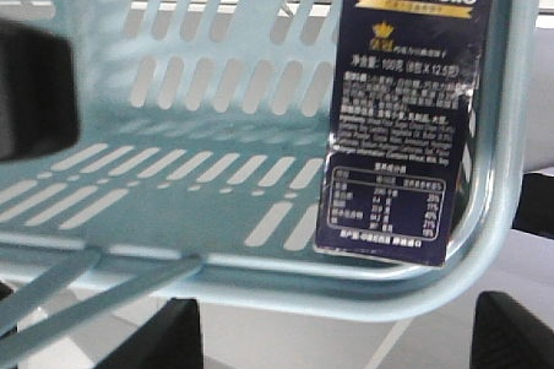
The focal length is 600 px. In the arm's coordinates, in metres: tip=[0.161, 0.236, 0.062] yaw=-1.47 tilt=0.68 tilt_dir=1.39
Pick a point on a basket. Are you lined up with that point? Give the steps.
Basket: at (188, 123)
Spot straight below the gripper: (501, 245)
Gap right in the image ≈ -0.218 m
Gap up in the image ≈ 0.020 m
Image right, in the arm's axes = (cos(yaw), sin(yaw)) = (cos(-1.47), sin(-1.47)) = (0.101, -0.995)
Image up, in the arm's axes = (-sin(yaw), cos(yaw)) = (0.995, 0.101)
Move = gap right · image right + gap up · image up = -0.218 · (0.101, -0.995) + 0.020 · (0.995, 0.101) = (-0.002, 0.219) m
Goal = tip + move = (0.161, 0.236) + (-0.002, 0.219) = (0.159, 0.455) m
Distance to move = √((-0.002)² + 0.219²) = 0.219 m
Lined up (within 0.02 m)? 0.219 ≥ 0.02, so no
